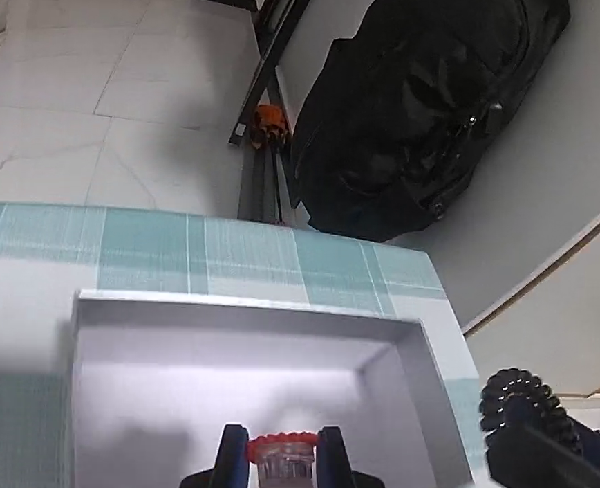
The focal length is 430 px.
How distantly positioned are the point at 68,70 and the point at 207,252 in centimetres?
120.0

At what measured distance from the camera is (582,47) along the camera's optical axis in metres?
0.38

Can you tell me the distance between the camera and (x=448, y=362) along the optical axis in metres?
0.31

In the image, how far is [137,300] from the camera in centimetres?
16.9

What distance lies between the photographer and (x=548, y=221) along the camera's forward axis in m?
0.41

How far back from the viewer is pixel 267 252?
30.9cm

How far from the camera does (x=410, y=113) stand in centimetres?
44.0

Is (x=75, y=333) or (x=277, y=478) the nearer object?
(x=277, y=478)

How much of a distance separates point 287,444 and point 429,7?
470 mm

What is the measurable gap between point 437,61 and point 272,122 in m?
0.78

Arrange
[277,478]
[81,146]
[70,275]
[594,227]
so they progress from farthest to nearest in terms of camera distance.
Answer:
1. [81,146]
2. [594,227]
3. [70,275]
4. [277,478]

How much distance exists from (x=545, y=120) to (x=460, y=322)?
0.897ft

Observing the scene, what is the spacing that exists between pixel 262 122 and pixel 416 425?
40.05 inches

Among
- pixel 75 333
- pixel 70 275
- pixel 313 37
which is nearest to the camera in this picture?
pixel 75 333

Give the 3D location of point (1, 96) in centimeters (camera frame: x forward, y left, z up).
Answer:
(92.9, 80.5, 46.5)

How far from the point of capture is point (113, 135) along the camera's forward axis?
988 mm

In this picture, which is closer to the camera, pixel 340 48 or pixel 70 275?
pixel 70 275

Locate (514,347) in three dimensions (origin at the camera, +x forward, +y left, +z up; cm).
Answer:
(58.1, -33.2, -14.4)

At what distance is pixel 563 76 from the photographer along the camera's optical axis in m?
0.40

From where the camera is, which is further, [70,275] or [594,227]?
[594,227]

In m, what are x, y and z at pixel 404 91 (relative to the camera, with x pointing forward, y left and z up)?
(0.430, -0.110, 0.167)

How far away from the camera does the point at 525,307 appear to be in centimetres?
48.2

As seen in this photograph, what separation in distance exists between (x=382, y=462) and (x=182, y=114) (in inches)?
44.69
